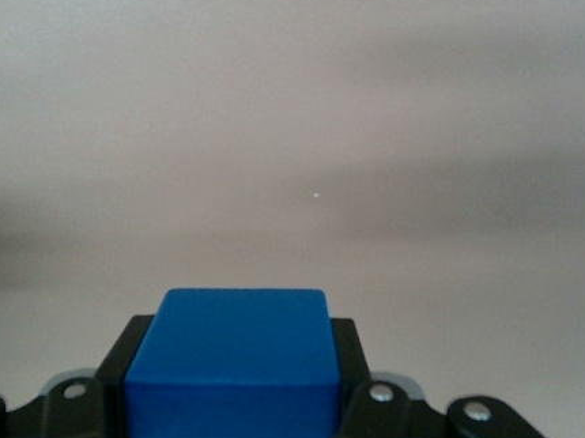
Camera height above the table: 376 mm
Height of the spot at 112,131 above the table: 0 mm
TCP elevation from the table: 239 mm
